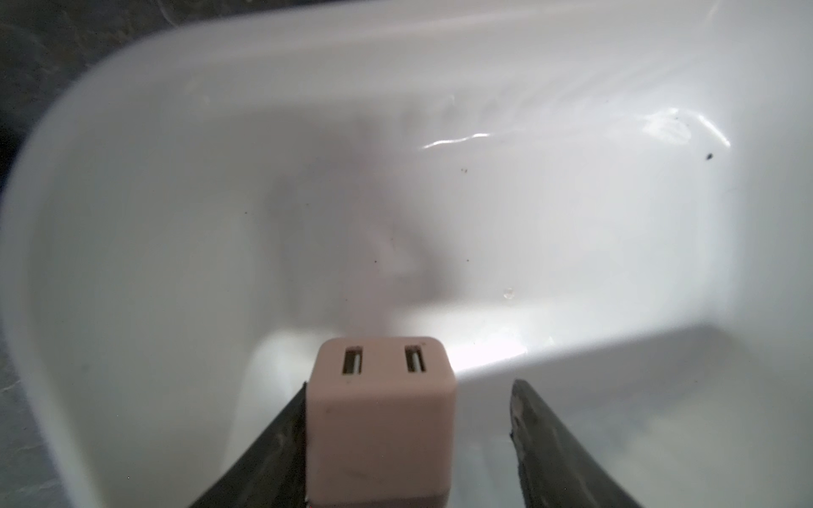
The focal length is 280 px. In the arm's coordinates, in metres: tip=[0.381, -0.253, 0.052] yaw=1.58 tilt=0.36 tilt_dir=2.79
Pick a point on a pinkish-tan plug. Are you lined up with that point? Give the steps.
Pinkish-tan plug: pixel (382, 387)
Where the gripper would land: (399, 356)
Offset right in the picture: about -0.009 m
Offset up in the picture: about 0.022 m (measured parallel to the ground, though from here the point appears below the landing spot)
Picture right, in the arm's axes = (cos(yaw), sin(yaw)) = (cos(1.58), sin(1.58)) = (-0.009, 1.000)
Picture up, in the arm's axes = (-sin(yaw), cos(yaw)) = (-1.000, -0.009)
Move = offset right * picture right + offset up * picture up = -0.009 * (-0.009, 1.000) + 0.022 * (-1.000, -0.009) = (-0.022, -0.009) m
Target = tip + move = (0.381, -0.253) + (-0.022, -0.009) = (0.359, -0.262) m
Distance to move = sqrt((-0.022)^2 + (-0.009)^2) = 0.024 m
Lined up (within 0.02 m)? 0.024 >= 0.02, so no
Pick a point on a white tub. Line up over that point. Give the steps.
White tub: pixel (526, 180)
Where the gripper would land: (399, 356)
Offset right in the picture: about 0.054 m
Offset up in the picture: about 0.073 m
Picture right, in the arm's axes = (cos(yaw), sin(yaw)) = (cos(1.58), sin(1.58)) = (-0.009, 1.000)
Picture up, in the arm's axes = (-sin(yaw), cos(yaw)) = (-1.000, -0.009)
Move = offset right * picture right + offset up * picture up = 0.054 * (-0.009, 1.000) + 0.073 * (-1.000, -0.009) = (-0.073, 0.053) m
Target = tip + move = (0.381, -0.253) + (-0.073, 0.053) = (0.308, -0.200) m
Distance to move = sqrt((-0.073)^2 + 0.053^2) = 0.090 m
Lined up before the move (within 0.02 m)? 0.090 >= 0.02, so no
